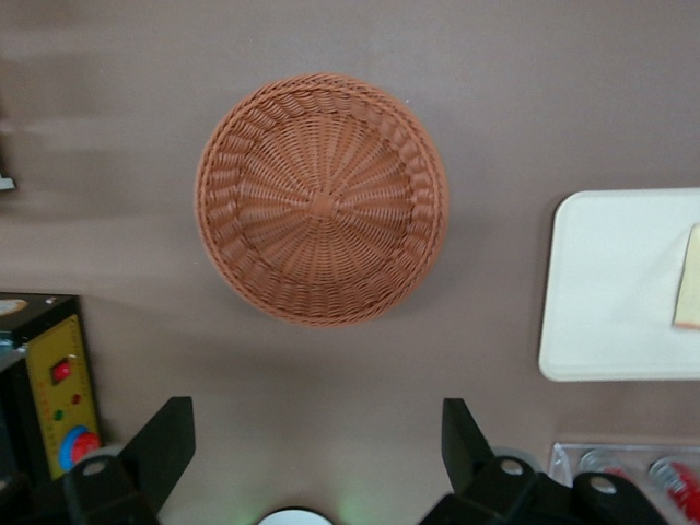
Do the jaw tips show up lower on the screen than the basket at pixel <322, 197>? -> yes
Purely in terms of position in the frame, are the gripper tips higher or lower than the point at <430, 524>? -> higher
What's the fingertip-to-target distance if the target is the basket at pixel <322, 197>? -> about 395 millimeters
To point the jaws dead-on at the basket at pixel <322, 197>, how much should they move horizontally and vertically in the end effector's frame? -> left 24 millimeters, up 78 millimeters
